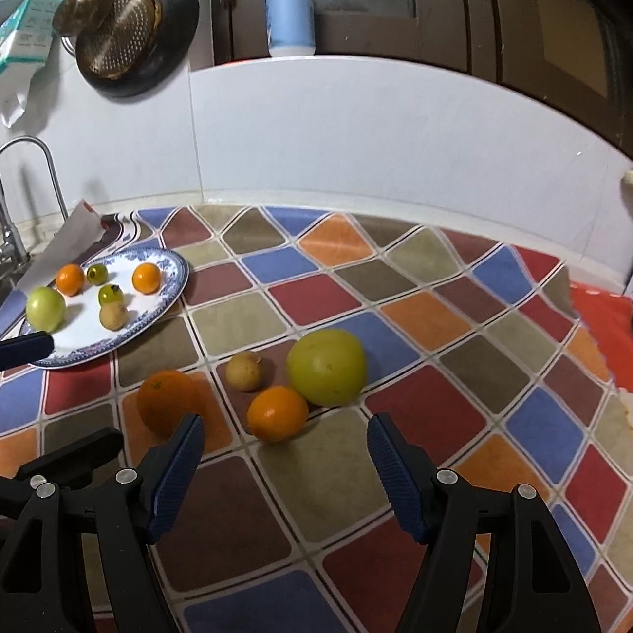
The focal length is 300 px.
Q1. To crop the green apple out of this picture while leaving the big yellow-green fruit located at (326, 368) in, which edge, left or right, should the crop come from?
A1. left

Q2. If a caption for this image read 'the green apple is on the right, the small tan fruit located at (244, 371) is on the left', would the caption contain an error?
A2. yes

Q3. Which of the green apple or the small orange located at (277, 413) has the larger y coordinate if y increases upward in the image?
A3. the green apple

